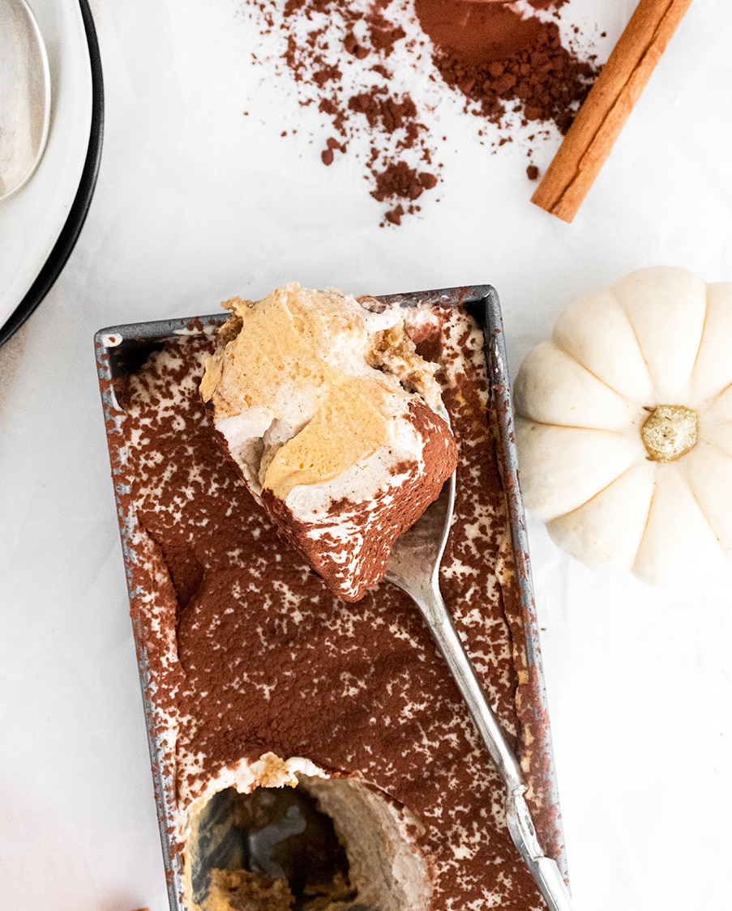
<question>Depth to the pumpkin stem at (670, 432), please. Give it in inches. A rough figure will do. Write numbers in words.</question>
<answer>Thirteen inches.</answer>
<question>Depth to the scooped dessert portion at (329, 424), please. Give it in inches. A rough figure will do. Write numbers in words.</question>
<answer>Twelve inches.</answer>
<question>Depth to the spot at pixel (189, 474), please. Give it in inches. A rough figure will do. Write numbers in words.</question>
<answer>Thirteen inches.</answer>
<question>Depth to the spot at pixel (350, 731), please. Give it in inches. A rough figure will do. Write numbers in words.</question>
<answer>Thirteen inches.</answer>
<question>Depth to the spot at pixel (220, 189), please. Give it in inches. A rough figure will do. Write numbers in words.</question>
<answer>Fifteen inches.</answer>
<question>Depth to the spot at pixel (59, 436), please. Give it in inches. A rough figure will do. Write numbers in words.</question>
<answer>Fifteen inches.</answer>
